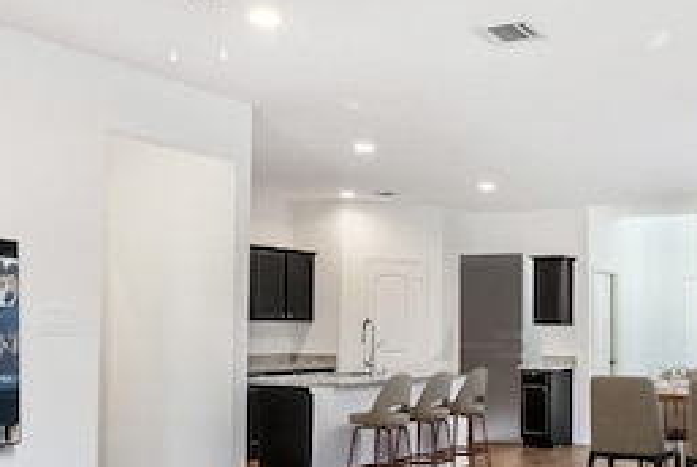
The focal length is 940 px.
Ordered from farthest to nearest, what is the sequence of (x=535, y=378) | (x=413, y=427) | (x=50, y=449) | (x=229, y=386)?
(x=535, y=378) → (x=413, y=427) → (x=229, y=386) → (x=50, y=449)

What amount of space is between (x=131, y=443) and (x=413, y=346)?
4621 millimetres

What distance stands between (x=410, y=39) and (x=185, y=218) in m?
2.24

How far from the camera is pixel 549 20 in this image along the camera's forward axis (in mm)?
4295

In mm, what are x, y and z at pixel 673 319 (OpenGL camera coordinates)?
(4384, -1145, -12159)

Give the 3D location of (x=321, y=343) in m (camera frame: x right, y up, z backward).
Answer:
(-0.28, -1.26, -10.81)

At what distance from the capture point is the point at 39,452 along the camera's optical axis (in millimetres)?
4904

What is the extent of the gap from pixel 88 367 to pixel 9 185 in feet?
3.36

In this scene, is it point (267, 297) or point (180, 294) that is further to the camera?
point (267, 297)

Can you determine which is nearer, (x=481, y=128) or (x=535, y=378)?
(x=481, y=128)

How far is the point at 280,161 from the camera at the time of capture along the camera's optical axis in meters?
8.32

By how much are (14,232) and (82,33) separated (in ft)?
3.40

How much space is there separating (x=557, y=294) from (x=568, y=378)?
3.17 feet

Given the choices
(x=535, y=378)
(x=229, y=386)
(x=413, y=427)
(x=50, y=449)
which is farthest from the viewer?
(x=535, y=378)

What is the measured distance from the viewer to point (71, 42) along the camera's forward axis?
508 centimetres

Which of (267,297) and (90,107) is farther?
(267,297)

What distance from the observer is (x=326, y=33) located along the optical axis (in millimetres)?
4709

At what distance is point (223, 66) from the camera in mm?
5420

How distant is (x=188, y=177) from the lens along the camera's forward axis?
6294 millimetres

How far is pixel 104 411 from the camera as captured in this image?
6732 millimetres

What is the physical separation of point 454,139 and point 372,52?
2203 mm

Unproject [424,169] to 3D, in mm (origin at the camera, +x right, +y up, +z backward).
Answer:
(694, 560, -8364)

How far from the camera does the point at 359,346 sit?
35.0ft
